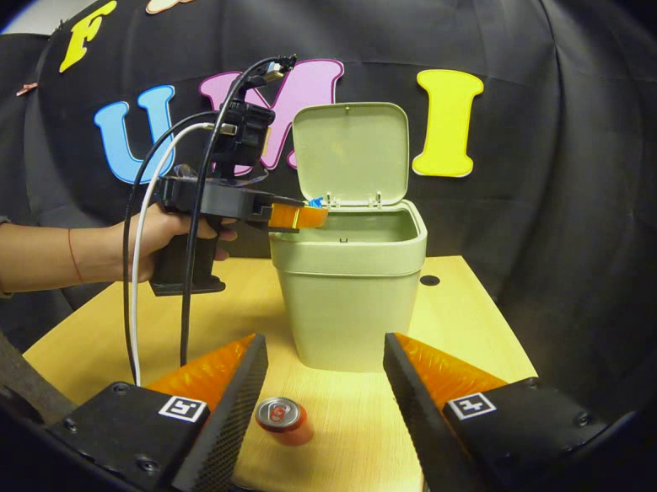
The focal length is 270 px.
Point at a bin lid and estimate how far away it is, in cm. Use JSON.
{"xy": [350, 136], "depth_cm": 42.0}
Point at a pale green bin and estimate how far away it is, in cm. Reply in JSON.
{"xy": [350, 263], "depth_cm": 29.7}
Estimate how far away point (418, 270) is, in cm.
29.0
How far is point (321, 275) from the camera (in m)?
0.313
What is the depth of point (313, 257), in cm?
30.7
